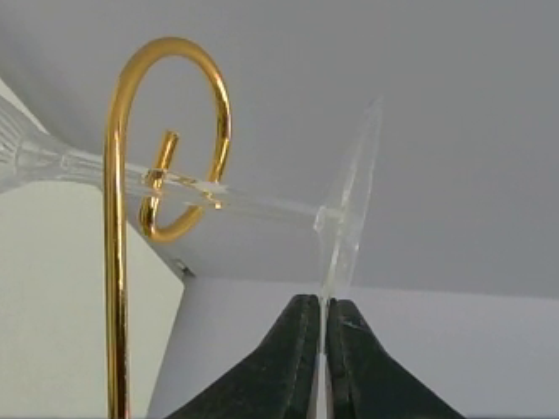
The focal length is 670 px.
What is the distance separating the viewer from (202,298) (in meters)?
0.799

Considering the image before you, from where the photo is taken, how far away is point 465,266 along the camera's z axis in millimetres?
651

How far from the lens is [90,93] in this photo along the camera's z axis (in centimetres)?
52.9

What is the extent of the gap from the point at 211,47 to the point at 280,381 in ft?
1.267

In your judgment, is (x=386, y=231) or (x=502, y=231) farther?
(x=386, y=231)

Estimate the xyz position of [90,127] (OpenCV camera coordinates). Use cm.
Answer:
(-15.7, -6.9, 57.0)

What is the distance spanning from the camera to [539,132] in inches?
17.67

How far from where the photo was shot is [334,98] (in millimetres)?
467

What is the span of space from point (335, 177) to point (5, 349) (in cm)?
28.3

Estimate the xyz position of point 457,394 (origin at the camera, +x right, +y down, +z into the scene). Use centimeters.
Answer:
(18.2, 19.0, 66.5)

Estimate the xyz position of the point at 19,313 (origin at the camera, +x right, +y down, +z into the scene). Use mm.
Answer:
(-198, 80, 523)

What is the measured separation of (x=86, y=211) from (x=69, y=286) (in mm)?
68

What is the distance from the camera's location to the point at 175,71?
48.2 cm

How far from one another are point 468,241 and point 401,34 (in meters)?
0.264

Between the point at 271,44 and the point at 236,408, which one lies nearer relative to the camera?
the point at 236,408

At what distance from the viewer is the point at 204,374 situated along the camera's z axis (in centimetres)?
74.9

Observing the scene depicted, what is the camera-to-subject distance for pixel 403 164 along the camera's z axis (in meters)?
0.520

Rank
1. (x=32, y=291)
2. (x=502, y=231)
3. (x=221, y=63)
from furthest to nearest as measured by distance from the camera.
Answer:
1. (x=502, y=231)
2. (x=32, y=291)
3. (x=221, y=63)

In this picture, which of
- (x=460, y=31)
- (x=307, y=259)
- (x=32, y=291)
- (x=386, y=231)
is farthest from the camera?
(x=307, y=259)

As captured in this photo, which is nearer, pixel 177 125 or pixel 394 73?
pixel 394 73

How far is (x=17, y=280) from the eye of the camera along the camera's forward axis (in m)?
0.520

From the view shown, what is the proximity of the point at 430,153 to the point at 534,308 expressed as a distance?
11.14 inches

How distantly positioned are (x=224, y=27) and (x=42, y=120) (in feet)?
0.660
